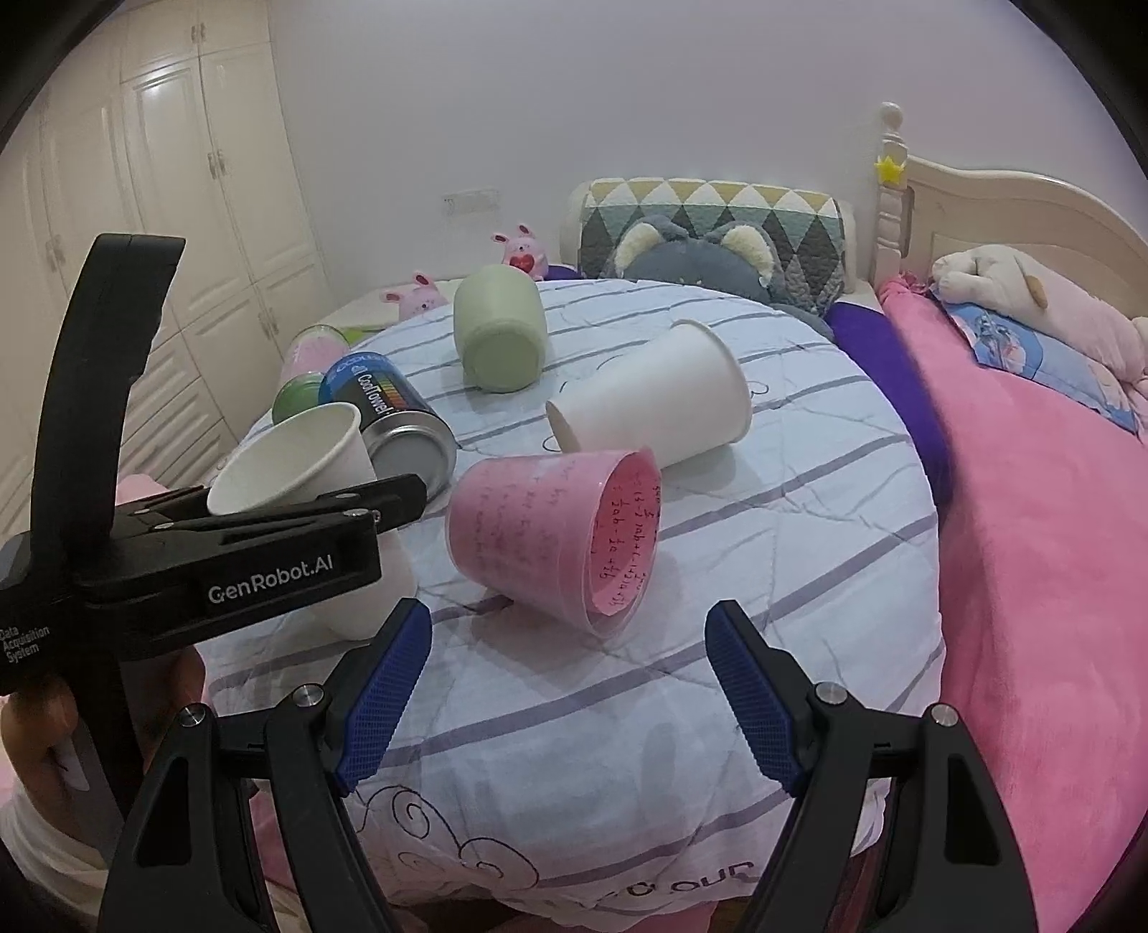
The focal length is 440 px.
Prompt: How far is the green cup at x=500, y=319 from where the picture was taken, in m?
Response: 0.286 meters

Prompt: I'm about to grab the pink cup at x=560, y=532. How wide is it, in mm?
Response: 56 millimeters

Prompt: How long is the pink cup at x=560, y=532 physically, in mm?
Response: 86 millimeters

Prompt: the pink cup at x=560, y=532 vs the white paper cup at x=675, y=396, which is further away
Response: the white paper cup

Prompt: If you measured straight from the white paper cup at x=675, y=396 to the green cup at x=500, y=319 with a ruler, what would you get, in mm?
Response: 150 millimeters

